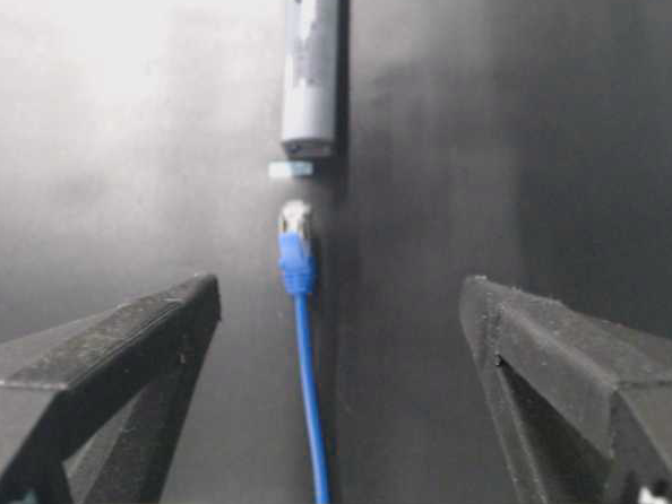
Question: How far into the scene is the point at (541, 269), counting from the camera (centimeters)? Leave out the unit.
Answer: 29.1

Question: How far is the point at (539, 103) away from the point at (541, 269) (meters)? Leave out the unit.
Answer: 0.073

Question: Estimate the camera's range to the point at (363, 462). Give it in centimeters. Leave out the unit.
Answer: 27.1

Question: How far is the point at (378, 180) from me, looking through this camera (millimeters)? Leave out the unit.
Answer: 303

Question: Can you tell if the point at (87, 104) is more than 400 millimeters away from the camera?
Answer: Nope

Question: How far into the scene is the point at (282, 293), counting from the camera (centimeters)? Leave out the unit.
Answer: 29.0

